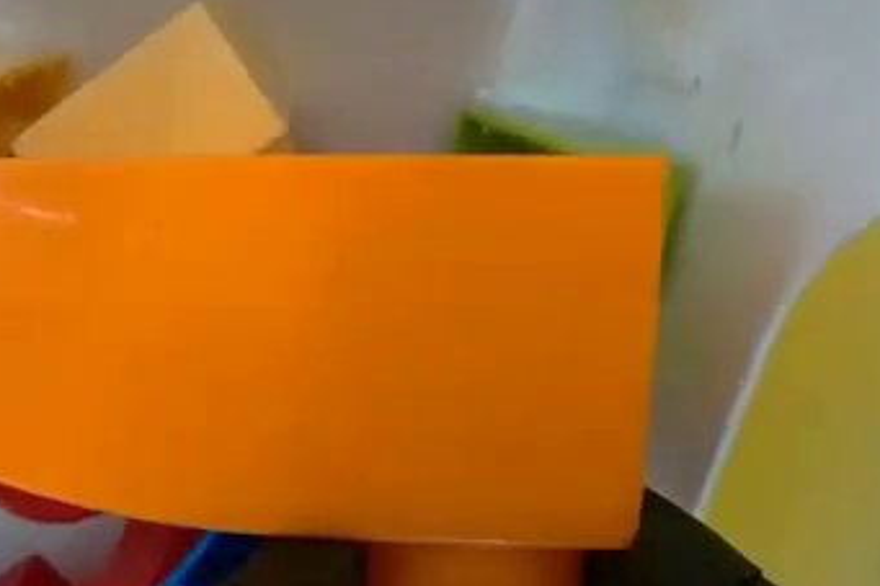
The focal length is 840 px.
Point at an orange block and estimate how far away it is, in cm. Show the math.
Location: (264, 344)
Edges: (175, 158), (175, 522)
Span in the image = 522 - 158 = 364 px
Real span: about 3.6 cm
Distance = focal length * real span / span in the image = 840 * 3.6 / 364 = 8.3 cm
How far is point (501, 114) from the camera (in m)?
0.14
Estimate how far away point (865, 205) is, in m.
0.09
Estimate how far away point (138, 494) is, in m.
0.08
